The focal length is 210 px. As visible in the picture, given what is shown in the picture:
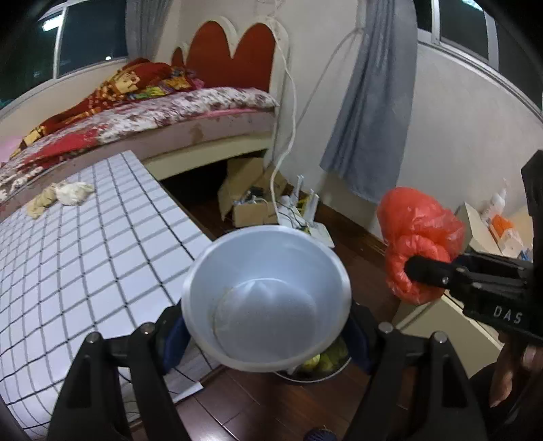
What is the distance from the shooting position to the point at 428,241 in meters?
0.121

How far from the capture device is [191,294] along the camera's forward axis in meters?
0.093

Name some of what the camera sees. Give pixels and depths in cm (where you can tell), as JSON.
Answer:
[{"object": "grey curtain", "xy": [373, 101], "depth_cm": 48.5}, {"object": "white tiled table", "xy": [85, 254]}, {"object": "cup", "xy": [266, 299], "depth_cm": 13.2}]

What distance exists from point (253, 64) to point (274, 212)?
2.621ft

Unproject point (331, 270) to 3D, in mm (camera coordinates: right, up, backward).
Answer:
(37, -22, -109)

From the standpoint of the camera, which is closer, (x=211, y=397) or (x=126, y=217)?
(x=126, y=217)

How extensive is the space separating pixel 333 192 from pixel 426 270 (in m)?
0.882

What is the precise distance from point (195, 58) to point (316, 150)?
1.187 metres

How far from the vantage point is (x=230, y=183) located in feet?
3.373

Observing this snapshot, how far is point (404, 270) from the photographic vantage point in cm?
13.3

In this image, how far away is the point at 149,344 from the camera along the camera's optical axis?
0.066m

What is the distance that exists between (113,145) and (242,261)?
2.046 feet

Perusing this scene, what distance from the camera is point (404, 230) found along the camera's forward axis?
0.441 ft

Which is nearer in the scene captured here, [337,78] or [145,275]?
[145,275]

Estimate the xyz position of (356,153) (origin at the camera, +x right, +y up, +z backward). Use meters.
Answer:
(0.307, 0.261, -0.612)

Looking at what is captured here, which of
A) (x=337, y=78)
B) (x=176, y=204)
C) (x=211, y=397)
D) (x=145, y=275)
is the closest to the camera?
(x=145, y=275)

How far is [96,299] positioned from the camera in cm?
16.3

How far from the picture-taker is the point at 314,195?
34.62 inches
